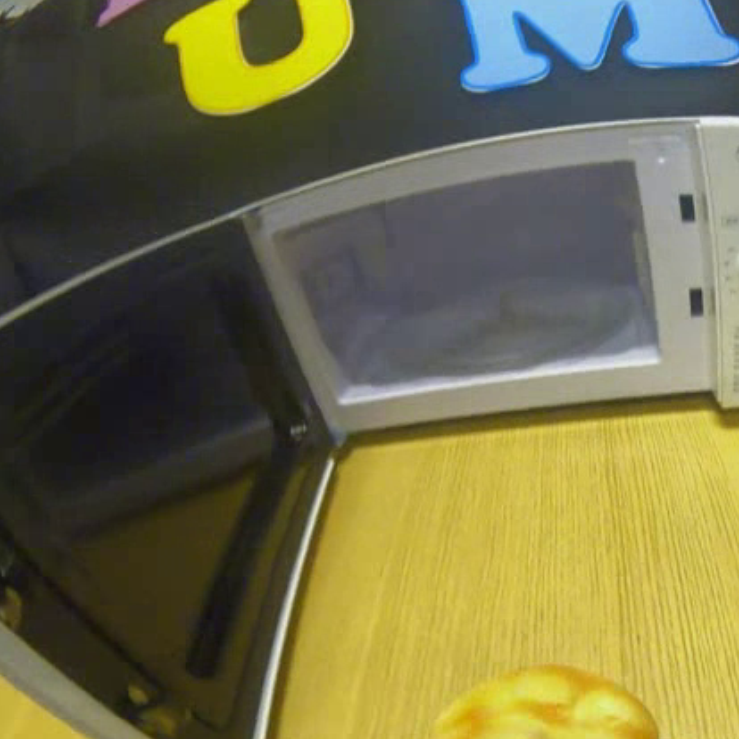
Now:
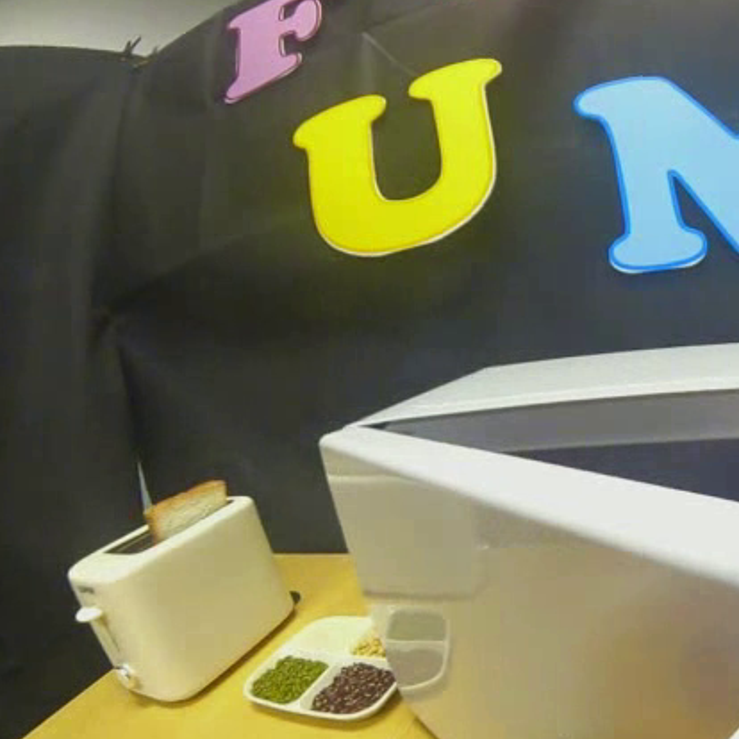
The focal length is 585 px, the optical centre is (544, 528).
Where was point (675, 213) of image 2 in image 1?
[520, 42]
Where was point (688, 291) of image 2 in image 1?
[534, 106]
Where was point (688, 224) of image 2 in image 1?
[532, 50]
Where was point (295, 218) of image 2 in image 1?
[166, 97]
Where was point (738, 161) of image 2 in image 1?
[579, 1]
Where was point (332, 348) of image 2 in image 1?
[210, 197]
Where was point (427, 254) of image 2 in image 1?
[291, 103]
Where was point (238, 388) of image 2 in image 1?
[126, 252]
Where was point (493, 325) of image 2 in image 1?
[355, 152]
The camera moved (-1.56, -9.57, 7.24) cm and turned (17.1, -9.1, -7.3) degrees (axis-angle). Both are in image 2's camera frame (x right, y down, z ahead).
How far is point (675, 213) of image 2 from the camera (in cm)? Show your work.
Same point in image 1: (520, 42)
Lens distortion: too large to triangulate
Estimated depth ≈ 54.6 cm
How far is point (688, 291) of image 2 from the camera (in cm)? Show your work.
Same point in image 1: (534, 106)
Lens distortion: too large to triangulate
Estimated depth ≈ 58.4 cm
